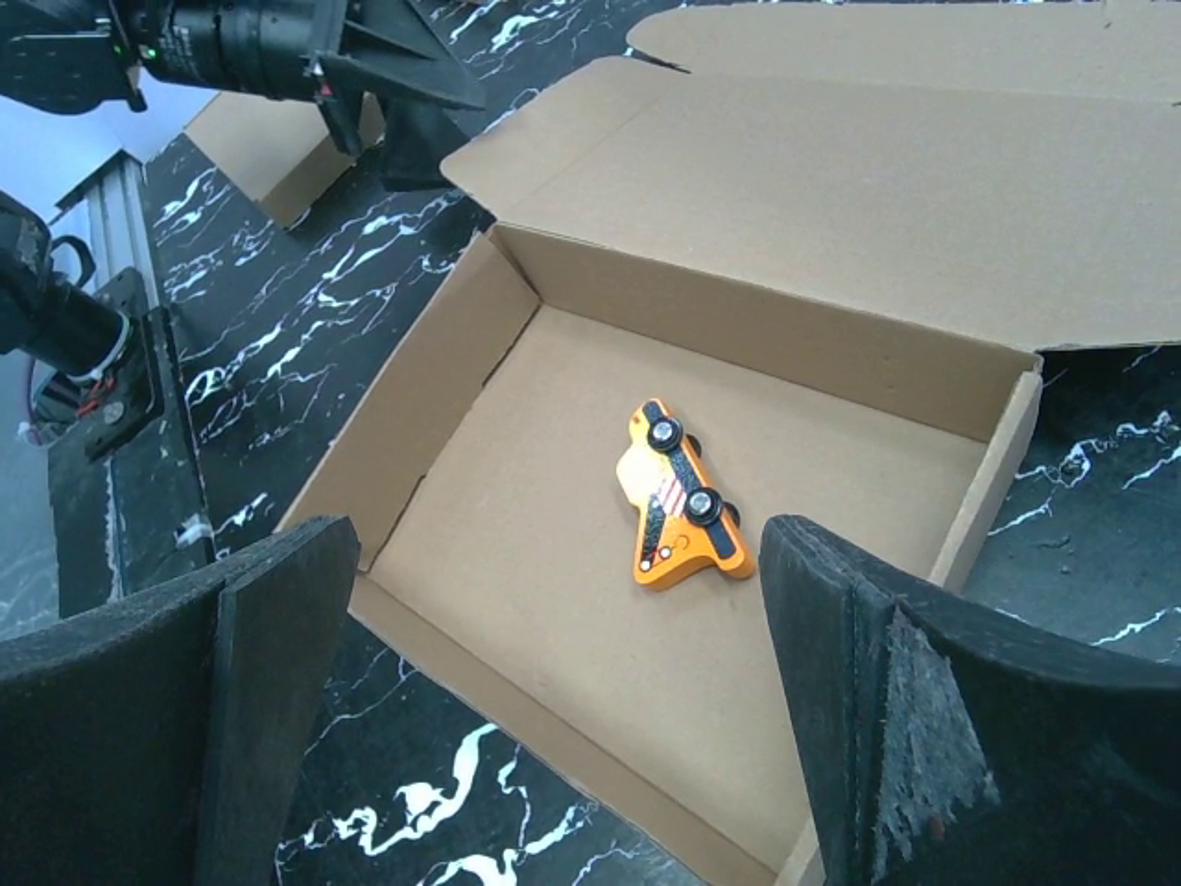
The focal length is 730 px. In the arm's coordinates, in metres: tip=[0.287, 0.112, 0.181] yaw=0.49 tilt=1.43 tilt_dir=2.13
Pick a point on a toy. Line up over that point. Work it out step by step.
Toy: pixel (679, 517)
Going straight down, the gripper lands at: (732, 692)
Gap right in the picture ≈ -0.010 m
Gap up in the picture ≈ 0.066 m
Picture right, in the arm's axes = (cos(yaw), sin(yaw)) = (cos(0.49), sin(0.49)) = (0.882, 0.471)
Picture up, in the arm's axes = (-sin(yaw), cos(yaw)) = (-0.471, 0.882)
Move = gap right × picture right + gap up × picture up = -0.010 × (0.882, 0.471) + 0.066 × (-0.471, 0.882) = (-0.040, 0.054) m
New position = tip + move = (0.287, 0.112) + (-0.040, 0.054) = (0.247, 0.166) m
Distance to move = √((-0.040)² + 0.054²) = 0.067 m
Lined up already (within 0.02 m)? 0.067 ≥ 0.02, so no
